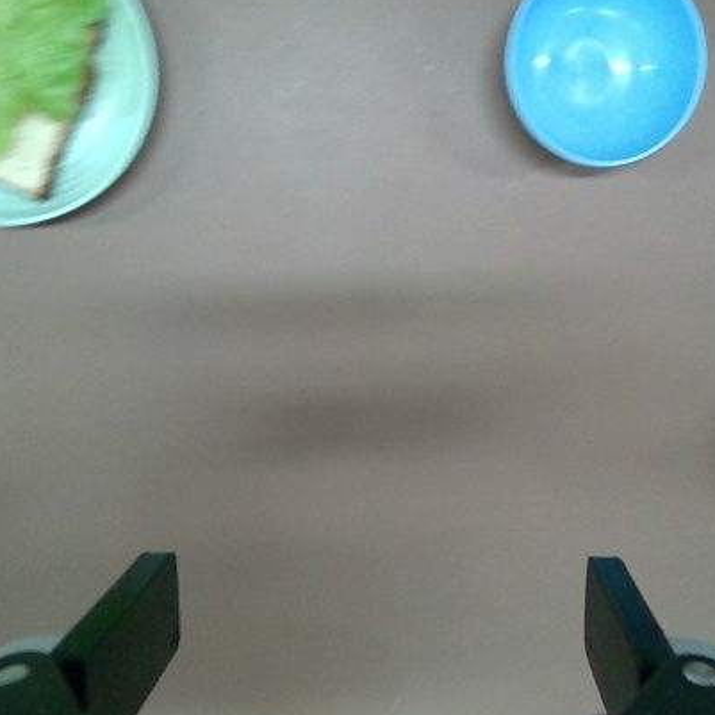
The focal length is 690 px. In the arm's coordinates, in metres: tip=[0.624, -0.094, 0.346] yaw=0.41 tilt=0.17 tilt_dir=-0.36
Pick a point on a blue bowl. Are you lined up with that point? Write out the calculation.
Blue bowl: at (607, 45)
Spot straight below the gripper: (354, 300)
Error right in the image ≈ 0.188 m
Error up in the image ≈ 0.177 m
Image right, in the arm's axes = (cos(yaw), sin(yaw)) = (cos(0.41), sin(0.41)) = (0.917, 0.399)
Image up, in the arm's axes = (-sin(yaw), cos(yaw)) = (-0.399, 0.917)
Move = error right × image right + error up × image up = 0.188 × (0.917, 0.399) + 0.177 × (-0.399, 0.917) = (0.102, 0.237) m
New position = tip + move = (0.624, -0.094) + (0.102, 0.237) = (0.726, 0.143) m
Length of the move = √(0.102² + 0.237²) = 0.258 m
Lined up (within 0.02 m)? 0.258 ≥ 0.02, so no
